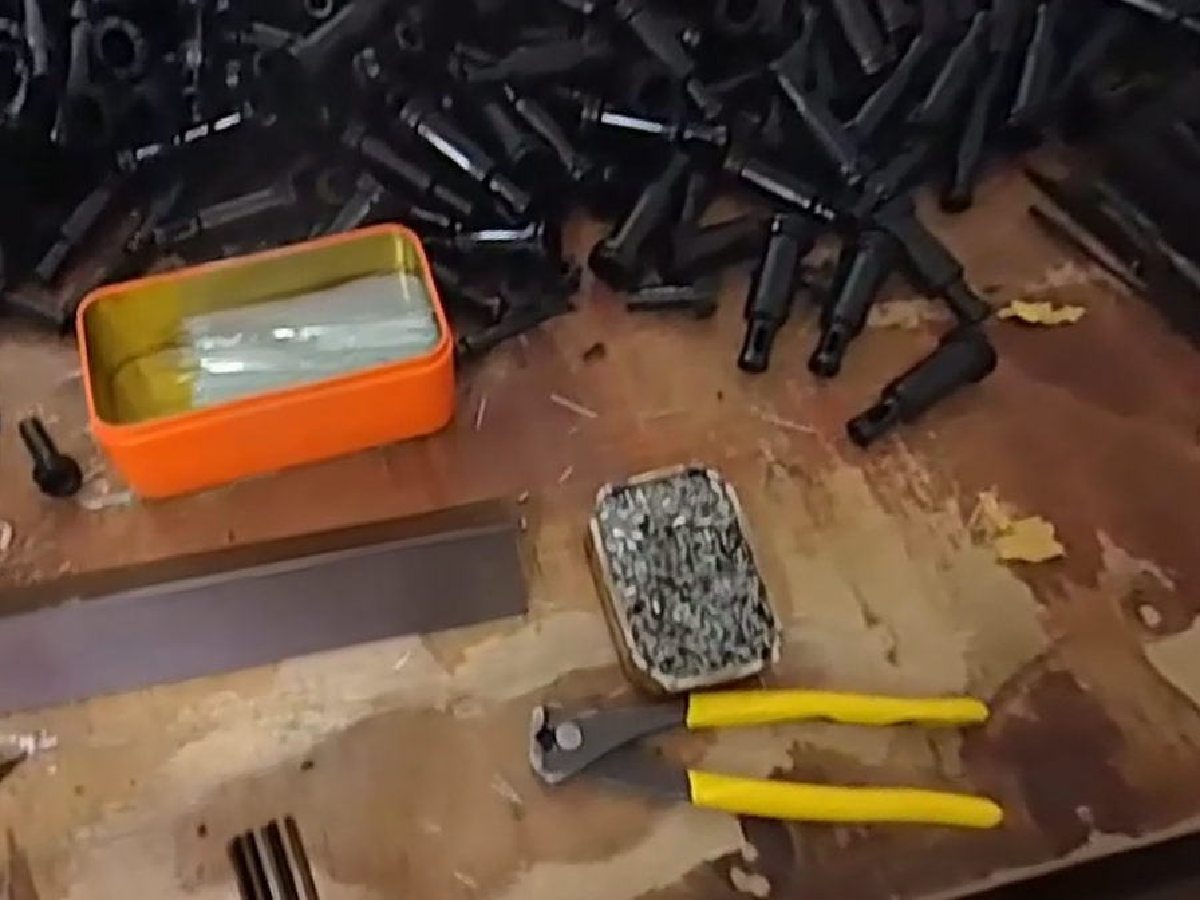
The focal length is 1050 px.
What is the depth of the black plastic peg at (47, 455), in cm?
44.8
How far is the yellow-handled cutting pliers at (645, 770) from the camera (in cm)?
39.0
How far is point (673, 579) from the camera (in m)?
0.404
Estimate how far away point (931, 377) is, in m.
0.440
